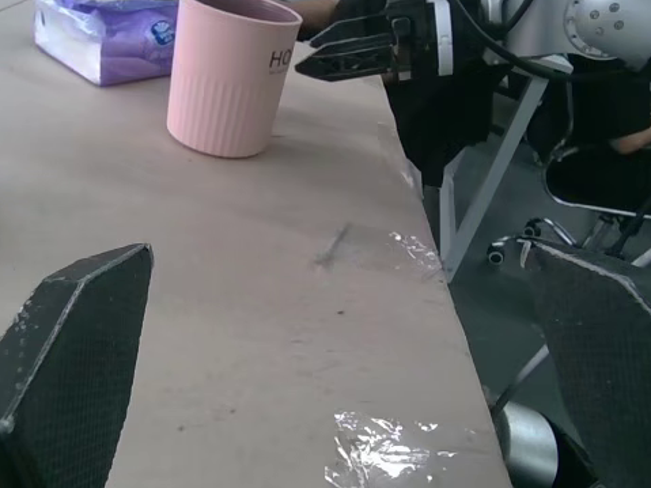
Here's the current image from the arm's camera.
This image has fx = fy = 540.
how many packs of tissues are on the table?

There is one pack of tissues on the table.

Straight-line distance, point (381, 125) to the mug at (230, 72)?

19.6 cm

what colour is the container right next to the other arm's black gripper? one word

Pink

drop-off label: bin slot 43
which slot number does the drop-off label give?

The drop-off label gives slot 43.

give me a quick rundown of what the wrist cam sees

A table runs along the left and middle of the view, with a pink ribbed container and a purple-and-white package near the far end. Another robot arm with a black gripper reaches in from the upper right, and shiny clear tape is stuck to the table near its edge. The dark fingers of this gripper show at both sides, with the floor and part of a wheeled chair off to the right.

